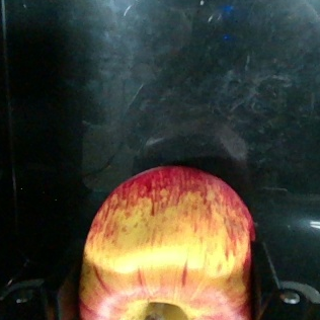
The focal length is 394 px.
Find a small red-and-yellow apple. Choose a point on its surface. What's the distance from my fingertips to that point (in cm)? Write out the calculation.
Where the fingertips would meet: pixel (168, 272), depth ≈ 16.4 cm
Small red-and-yellow apple: pixel (167, 265), depth ≈ 12.4 cm
Ahead = object depth − fingertip depth = 12.4 − 16.4 = -4.0 cm
Right of the fingertips ≈ 0.2 cm
Down from the fingertips ≈ -1.7 cm
Straight-line distance = √(ahead² + right² + down²) = √((-4.0)² + 0.2² + (-1.7)²) = 4.4 cm
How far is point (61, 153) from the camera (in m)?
0.18
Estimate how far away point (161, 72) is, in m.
0.17
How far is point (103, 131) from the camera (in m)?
0.18
